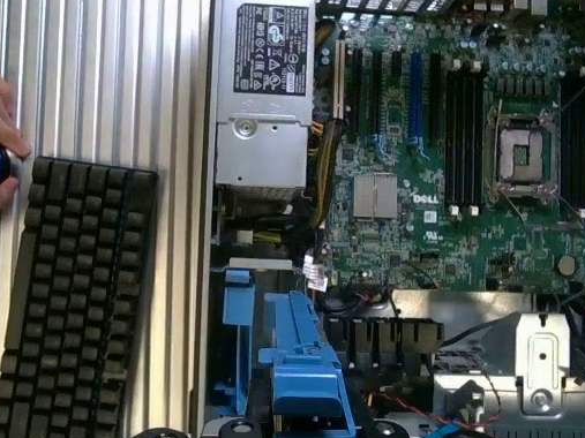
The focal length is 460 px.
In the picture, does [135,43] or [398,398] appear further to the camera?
[135,43]

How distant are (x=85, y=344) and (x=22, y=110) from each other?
0.26 m

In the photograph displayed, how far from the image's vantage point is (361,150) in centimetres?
47.4

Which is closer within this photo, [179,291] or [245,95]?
[245,95]

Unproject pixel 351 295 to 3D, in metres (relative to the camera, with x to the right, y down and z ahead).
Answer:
(0.060, 0.079, 0.472)

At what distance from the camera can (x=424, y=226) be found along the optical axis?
47.9 cm

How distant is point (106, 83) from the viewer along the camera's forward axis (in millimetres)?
472

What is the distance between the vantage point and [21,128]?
463 mm

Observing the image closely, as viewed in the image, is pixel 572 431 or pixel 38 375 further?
pixel 38 375

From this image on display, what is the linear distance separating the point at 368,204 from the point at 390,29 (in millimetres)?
188

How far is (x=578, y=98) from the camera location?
496 mm

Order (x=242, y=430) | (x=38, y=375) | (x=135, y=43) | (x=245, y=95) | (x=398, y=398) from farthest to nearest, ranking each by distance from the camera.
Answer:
(x=135, y=43)
(x=38, y=375)
(x=398, y=398)
(x=245, y=95)
(x=242, y=430)

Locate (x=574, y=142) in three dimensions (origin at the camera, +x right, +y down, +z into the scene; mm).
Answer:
(298, -82, 495)

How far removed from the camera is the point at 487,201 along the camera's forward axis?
48.6cm

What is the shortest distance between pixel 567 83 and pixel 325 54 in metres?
0.26

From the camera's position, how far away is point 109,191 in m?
0.43

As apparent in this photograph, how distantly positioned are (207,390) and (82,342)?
6.67 inches

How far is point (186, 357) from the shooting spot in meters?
0.47

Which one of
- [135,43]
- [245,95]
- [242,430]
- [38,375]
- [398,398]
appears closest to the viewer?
[242,430]

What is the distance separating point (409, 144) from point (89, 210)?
12.96 inches

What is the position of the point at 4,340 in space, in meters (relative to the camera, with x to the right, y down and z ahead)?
(-0.302, 0.127, 0.455)

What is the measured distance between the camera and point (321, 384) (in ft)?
0.36

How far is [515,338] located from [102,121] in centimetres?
45.0
